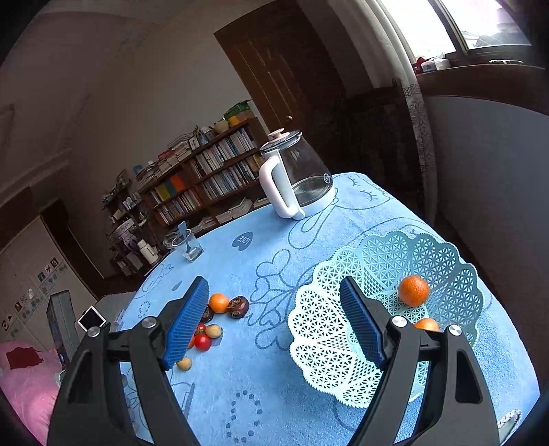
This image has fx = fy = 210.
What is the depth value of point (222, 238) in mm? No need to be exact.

609 mm

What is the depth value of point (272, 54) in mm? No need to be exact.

1379 mm

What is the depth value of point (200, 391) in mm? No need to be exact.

220 mm

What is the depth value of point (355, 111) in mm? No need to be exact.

1204 mm

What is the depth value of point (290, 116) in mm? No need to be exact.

1673 mm

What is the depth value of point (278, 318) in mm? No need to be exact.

289 mm

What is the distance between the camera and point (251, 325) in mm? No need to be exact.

300 mm

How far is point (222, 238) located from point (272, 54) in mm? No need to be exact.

1702 mm

